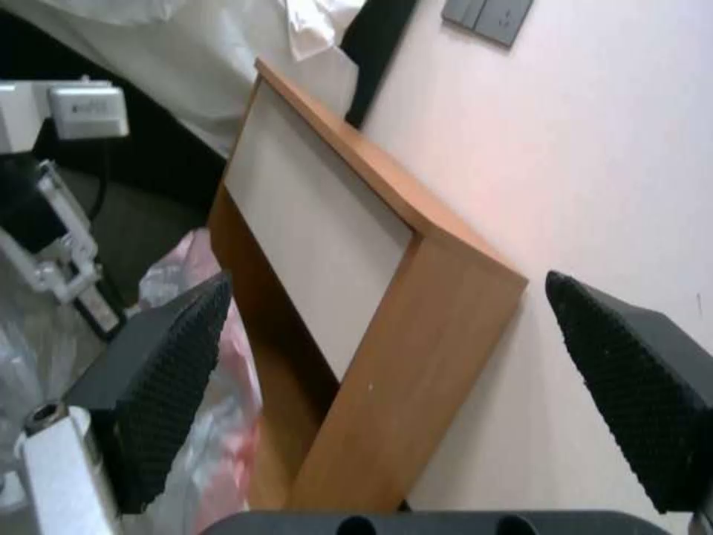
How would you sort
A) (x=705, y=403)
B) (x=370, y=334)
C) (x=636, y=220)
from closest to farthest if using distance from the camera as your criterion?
(x=705, y=403)
(x=370, y=334)
(x=636, y=220)

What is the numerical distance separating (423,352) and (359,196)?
0.170m

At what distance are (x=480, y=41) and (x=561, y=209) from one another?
0.289 metres

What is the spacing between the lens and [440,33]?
735 mm

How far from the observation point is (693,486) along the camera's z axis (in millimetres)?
70

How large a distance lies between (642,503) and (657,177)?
1.101ft

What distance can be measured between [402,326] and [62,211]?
303 millimetres

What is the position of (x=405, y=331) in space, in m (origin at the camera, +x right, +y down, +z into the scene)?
(0.055, 0.054, 0.406)

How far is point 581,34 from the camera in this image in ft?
1.863

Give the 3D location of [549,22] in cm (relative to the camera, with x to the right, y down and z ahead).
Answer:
(32.6, -31.1, 60.1)

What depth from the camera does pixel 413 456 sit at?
0.617 m

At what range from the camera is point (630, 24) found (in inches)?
20.73

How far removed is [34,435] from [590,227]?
0.638 meters

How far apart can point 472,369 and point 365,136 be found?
1.541 ft

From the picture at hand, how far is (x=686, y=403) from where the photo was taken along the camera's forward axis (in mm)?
69

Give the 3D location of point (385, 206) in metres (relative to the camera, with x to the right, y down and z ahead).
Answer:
(0.032, -0.050, 0.388)

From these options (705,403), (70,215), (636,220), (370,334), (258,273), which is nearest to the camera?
(705,403)

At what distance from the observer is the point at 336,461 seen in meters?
0.446

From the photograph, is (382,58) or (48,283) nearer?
(48,283)

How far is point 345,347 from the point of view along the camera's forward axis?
1.347 ft

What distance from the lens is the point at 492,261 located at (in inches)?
18.51

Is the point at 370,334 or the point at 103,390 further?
the point at 370,334

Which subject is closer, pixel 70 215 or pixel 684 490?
pixel 684 490
